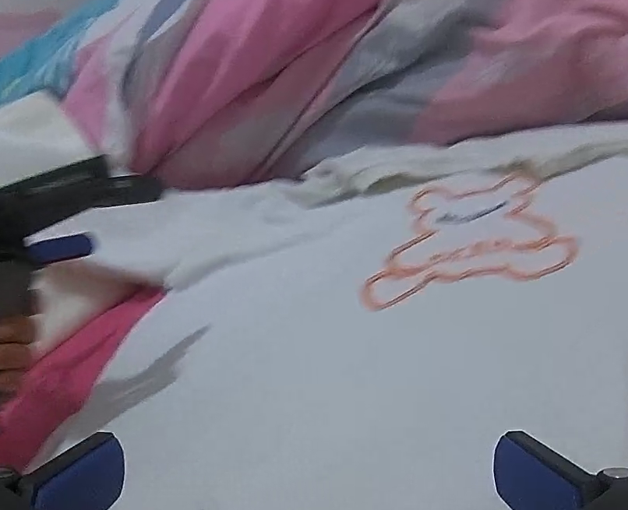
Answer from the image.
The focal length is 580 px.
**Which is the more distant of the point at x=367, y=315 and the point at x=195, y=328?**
The point at x=195, y=328, it's more distant.

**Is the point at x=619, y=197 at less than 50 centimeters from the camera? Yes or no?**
Yes.

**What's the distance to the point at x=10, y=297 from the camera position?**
It's 31.1 centimeters away.

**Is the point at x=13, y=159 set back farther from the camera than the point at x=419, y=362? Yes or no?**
Yes.

